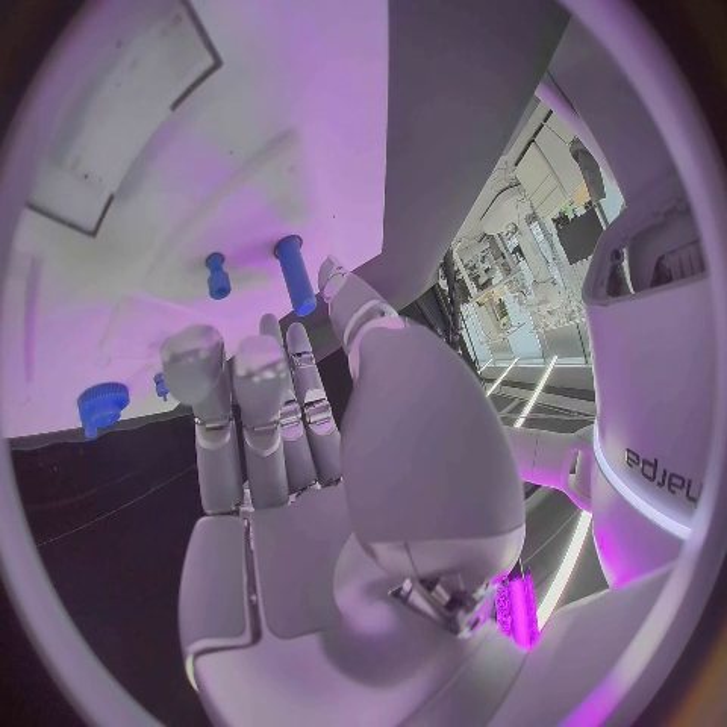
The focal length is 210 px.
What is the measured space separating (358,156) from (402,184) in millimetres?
58

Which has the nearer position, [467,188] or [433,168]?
[433,168]

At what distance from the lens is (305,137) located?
74 millimetres

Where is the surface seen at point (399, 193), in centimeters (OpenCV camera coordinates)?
(3.6, -11.6, 15.1)

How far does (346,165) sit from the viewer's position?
102 millimetres

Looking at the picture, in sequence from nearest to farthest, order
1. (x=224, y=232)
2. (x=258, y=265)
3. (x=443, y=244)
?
1. (x=224, y=232)
2. (x=258, y=265)
3. (x=443, y=244)

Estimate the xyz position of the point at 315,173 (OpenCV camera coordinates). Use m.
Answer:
(-0.023, -0.086, 0.097)

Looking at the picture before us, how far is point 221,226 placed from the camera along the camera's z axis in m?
0.087

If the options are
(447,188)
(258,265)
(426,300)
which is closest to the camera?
(258,265)

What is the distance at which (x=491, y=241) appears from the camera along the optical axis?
2.756 metres

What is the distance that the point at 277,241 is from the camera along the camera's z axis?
0.124 m

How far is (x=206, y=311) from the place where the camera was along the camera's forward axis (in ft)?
0.447

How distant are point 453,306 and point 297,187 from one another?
24.63 inches

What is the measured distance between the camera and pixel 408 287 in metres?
0.451

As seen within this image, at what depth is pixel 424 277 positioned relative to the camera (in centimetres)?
46.0

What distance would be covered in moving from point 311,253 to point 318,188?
0.055 metres

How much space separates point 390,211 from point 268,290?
0.408 feet

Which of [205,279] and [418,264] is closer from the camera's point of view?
[205,279]

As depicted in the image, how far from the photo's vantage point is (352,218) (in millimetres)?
151

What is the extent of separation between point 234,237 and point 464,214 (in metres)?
0.297

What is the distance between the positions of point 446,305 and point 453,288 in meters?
0.097

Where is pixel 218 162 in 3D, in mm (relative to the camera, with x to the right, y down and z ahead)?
(-59, -68, 59)

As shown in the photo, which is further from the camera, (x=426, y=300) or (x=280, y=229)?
(x=426, y=300)
